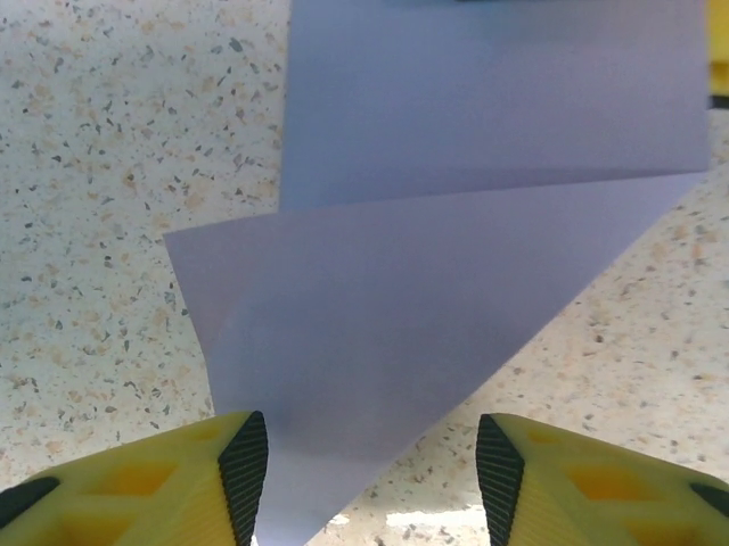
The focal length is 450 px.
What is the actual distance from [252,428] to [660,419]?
114 mm

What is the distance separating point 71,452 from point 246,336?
6.0cm

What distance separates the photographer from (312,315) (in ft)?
0.423

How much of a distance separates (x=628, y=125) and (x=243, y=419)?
0.431ft

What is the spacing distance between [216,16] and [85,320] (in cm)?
10.0

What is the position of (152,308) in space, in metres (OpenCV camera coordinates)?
(-0.062, 0.011, 0.128)

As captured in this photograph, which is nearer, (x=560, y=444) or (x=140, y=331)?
(x=560, y=444)

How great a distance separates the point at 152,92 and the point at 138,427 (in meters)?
0.099

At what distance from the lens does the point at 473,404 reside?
0.126 m

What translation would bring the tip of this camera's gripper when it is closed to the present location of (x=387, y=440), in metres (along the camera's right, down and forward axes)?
(0.005, 0.014, 0.032)

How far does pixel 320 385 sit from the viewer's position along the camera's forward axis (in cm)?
12.7

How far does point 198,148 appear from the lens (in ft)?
0.433

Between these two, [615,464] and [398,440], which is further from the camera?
[398,440]

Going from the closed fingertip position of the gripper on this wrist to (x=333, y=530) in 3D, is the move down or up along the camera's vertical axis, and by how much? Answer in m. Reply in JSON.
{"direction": "down", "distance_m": 0.038}

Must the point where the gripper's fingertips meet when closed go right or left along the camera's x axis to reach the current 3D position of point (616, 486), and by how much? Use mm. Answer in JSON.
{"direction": "right", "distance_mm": 38}

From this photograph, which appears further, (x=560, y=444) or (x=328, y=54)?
(x=328, y=54)

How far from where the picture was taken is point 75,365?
127mm

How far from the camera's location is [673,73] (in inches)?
5.03

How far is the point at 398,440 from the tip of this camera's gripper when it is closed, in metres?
0.036

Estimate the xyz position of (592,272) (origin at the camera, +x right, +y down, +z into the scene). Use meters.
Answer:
(0.067, 0.000, 0.129)

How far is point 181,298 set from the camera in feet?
0.422

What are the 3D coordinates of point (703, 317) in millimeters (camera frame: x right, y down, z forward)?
(99, 13, 128)

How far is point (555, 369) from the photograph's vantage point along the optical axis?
0.415ft

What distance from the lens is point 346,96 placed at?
5.24 inches

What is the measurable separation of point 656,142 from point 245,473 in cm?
14.0
